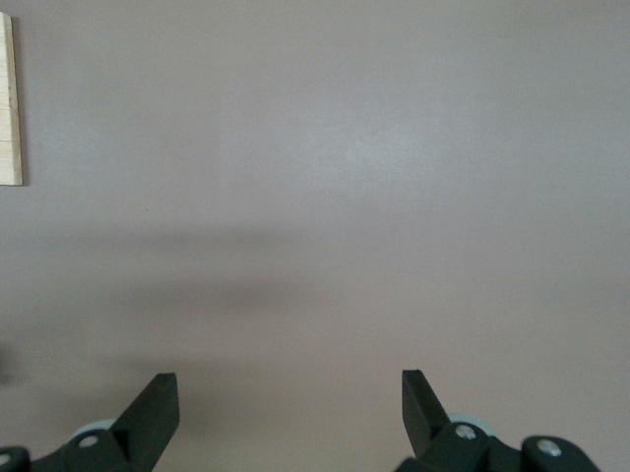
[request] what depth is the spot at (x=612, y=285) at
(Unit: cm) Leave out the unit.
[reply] 62.2
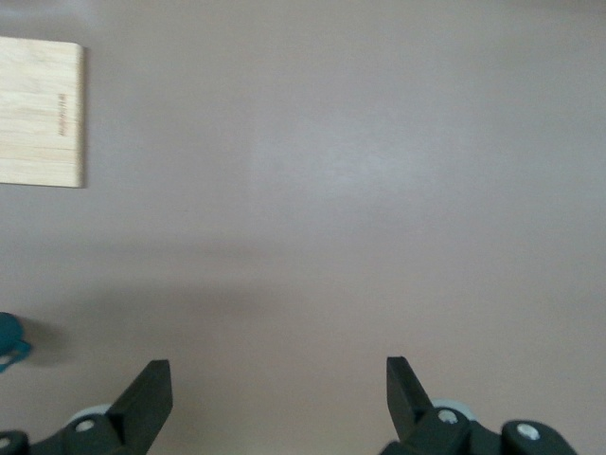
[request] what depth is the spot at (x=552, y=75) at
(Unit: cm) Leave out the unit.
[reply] 63.4
